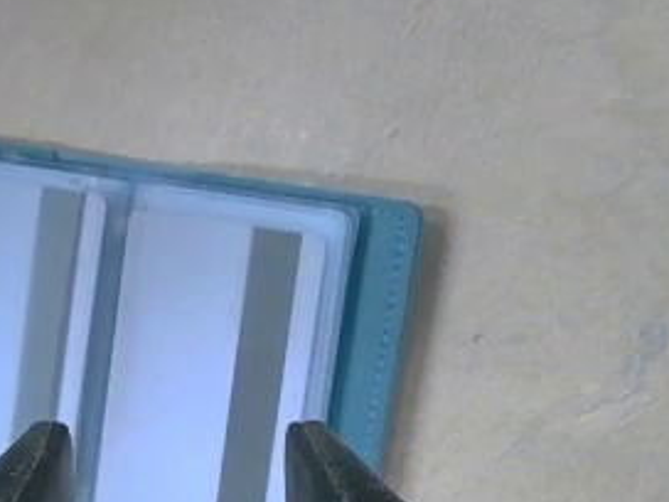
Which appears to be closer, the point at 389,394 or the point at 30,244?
the point at 389,394

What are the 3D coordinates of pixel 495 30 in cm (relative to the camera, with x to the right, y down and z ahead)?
(3.5, -4.9, 24.9)

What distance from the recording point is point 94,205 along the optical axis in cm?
26.6

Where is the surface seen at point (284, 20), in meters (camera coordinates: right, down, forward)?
(-0.013, -0.055, 0.264)

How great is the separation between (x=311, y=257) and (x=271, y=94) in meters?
0.045

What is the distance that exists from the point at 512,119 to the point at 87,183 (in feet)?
0.342

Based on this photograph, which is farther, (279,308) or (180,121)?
(180,121)

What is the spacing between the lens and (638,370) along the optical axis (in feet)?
0.783

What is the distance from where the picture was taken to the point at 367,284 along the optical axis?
24.4 cm

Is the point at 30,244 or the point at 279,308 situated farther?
the point at 30,244

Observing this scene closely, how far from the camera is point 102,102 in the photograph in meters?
0.278

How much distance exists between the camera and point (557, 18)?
245mm

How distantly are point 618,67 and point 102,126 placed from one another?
126mm

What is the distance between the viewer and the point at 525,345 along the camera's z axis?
24.5 cm

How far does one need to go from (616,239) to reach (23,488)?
164 millimetres

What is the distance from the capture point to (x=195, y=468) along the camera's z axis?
0.254 metres

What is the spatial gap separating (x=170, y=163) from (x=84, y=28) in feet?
0.145

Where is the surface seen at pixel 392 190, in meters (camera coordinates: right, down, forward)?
(0.012, -0.014, 0.255)

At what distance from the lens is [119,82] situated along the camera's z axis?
0.908 feet

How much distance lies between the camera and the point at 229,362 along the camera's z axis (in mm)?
252

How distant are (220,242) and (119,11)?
71mm
